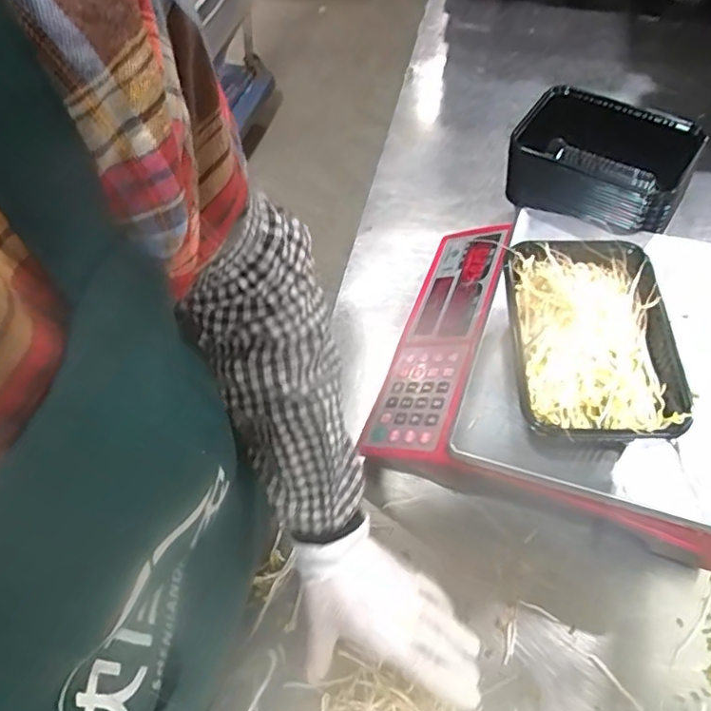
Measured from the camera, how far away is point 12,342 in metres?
0.174

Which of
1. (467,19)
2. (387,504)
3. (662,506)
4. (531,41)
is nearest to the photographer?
(662,506)

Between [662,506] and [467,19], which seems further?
[467,19]

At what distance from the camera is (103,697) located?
9.95 inches

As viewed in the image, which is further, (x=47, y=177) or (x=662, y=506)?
(x=662, y=506)

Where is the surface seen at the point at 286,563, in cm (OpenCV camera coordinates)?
(-6.2, 18.8, 53.1)

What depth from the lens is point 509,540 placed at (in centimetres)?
52.4

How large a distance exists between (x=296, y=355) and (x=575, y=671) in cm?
35.2

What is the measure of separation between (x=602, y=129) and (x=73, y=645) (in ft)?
2.257

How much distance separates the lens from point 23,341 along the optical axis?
17.7 cm

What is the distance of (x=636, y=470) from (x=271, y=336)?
0.299 metres

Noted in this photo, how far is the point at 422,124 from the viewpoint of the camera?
0.886 meters

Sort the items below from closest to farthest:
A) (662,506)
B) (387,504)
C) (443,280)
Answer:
(662,506), (387,504), (443,280)

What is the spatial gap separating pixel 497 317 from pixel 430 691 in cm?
32.4

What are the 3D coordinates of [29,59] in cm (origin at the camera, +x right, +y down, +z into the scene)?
(-9.0, -8.2, 16.8)

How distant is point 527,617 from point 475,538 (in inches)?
3.05

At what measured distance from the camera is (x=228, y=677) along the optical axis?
0.488 metres

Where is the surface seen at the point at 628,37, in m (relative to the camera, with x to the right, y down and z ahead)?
(0.488, -0.568, 1.007)

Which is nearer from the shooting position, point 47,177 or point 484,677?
point 47,177

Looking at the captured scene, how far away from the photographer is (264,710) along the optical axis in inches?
18.49

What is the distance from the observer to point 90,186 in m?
0.194

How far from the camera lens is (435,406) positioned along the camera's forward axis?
20.88 inches

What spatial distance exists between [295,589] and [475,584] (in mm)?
160
